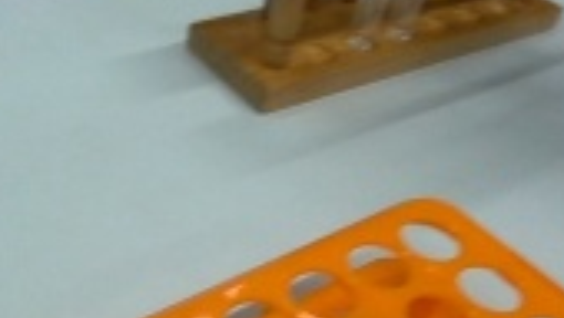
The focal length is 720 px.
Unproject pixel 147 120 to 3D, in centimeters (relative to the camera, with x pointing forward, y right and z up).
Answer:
(32.6, -6.2, 1.7)

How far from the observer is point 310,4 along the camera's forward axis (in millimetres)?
406

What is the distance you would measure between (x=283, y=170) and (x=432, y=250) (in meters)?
0.088

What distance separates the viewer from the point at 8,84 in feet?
1.080

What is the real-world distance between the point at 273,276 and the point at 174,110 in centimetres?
15.7

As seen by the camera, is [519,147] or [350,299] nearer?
[350,299]

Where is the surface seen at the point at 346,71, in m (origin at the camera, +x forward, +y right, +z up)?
(0.372, 0.031, 0.044)

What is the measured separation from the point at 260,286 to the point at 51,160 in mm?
137

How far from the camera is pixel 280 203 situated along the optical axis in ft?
0.977

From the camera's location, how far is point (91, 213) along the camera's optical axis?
272 mm

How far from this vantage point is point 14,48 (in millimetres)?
354

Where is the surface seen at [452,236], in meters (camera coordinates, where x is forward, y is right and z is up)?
(0.228, 0.052, -0.024)

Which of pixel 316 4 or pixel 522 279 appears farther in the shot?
pixel 316 4

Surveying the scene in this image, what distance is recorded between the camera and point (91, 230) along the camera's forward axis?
0.871 feet

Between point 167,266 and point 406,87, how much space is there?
0.613 ft

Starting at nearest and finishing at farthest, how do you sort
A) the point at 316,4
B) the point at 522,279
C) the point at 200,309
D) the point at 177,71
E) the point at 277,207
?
the point at 200,309 < the point at 522,279 < the point at 277,207 < the point at 177,71 < the point at 316,4

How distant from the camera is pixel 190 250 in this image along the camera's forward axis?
267mm

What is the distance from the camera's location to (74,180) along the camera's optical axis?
286 millimetres

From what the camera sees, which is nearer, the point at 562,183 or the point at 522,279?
the point at 522,279

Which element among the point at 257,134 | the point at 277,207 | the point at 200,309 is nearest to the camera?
the point at 200,309

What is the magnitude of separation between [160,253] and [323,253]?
7.9 cm

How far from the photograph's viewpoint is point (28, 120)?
1.016 feet
